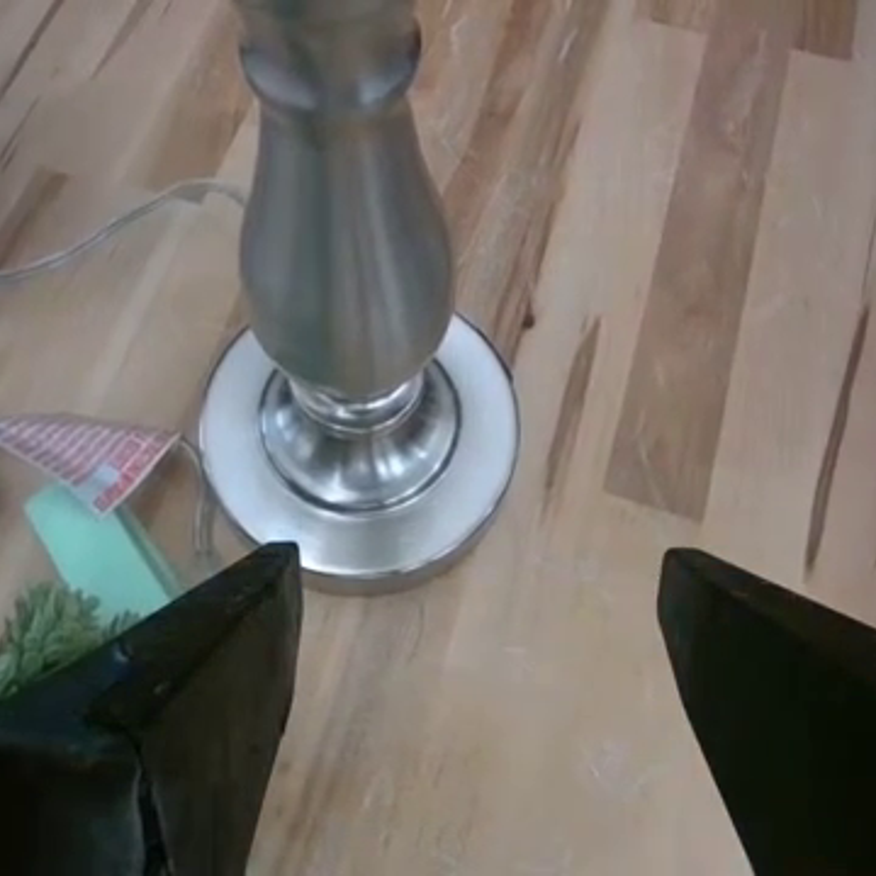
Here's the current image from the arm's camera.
Relative to the gripper, the green stapler at (100, 548) is on the left.
Projected onto the approach axis, the distance from the fingertips to the green stapler at (100, 548) comes to 191 millimeters.
